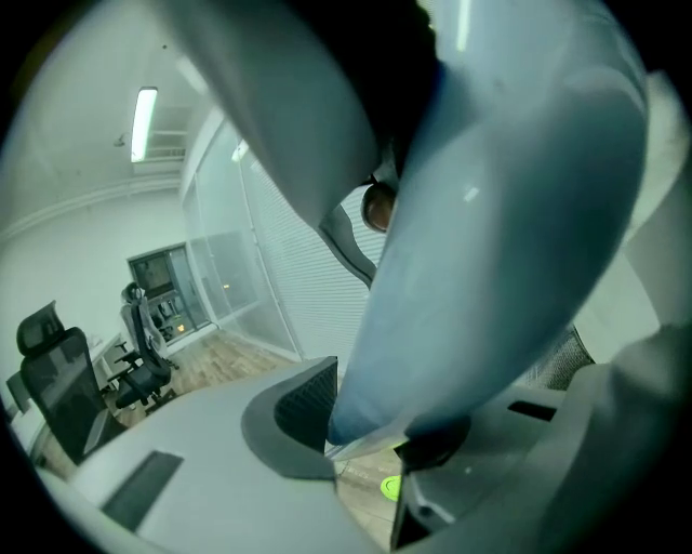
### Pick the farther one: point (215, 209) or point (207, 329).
point (207, 329)

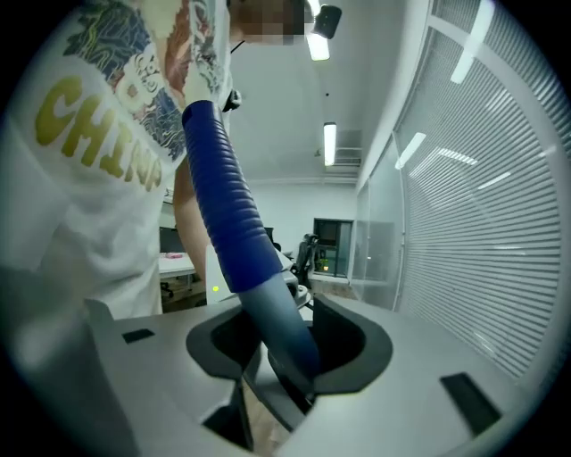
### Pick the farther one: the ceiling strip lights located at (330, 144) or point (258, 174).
point (258, 174)

